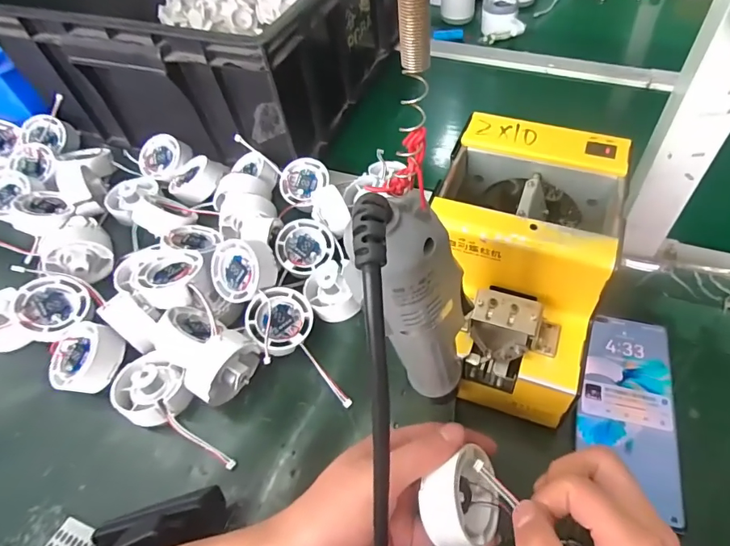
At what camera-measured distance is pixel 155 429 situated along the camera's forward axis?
39.9 centimetres

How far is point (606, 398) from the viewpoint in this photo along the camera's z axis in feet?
1.126

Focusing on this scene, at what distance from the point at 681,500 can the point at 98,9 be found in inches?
32.01

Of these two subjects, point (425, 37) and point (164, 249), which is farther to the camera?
point (164, 249)

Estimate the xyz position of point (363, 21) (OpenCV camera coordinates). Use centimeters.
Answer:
(0.1, -34.4, 61.0)

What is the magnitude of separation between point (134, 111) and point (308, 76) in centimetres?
23.4

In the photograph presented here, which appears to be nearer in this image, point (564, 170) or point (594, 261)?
point (594, 261)

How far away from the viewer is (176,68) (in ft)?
1.568

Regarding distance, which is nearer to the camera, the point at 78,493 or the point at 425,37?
the point at 425,37

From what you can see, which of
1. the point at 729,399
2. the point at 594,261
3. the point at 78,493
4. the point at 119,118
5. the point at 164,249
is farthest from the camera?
the point at 119,118

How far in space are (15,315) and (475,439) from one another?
406 millimetres

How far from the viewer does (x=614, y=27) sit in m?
0.894

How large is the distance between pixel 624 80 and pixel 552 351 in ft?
1.706

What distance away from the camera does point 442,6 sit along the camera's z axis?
75.6 cm

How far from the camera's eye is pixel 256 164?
0.524 metres

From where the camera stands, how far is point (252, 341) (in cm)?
39.5

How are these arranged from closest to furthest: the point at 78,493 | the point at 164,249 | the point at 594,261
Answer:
the point at 594,261 < the point at 78,493 < the point at 164,249

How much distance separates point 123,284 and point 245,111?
209 mm

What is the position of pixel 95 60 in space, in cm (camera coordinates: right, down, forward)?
(-27.5, -22.3, 51.1)

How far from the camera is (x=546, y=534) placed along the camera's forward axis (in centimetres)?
22.3

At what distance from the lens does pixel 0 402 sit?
0.439 meters

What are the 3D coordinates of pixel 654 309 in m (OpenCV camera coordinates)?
(0.271, 0.034, 0.394)

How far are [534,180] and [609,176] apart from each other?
52 millimetres
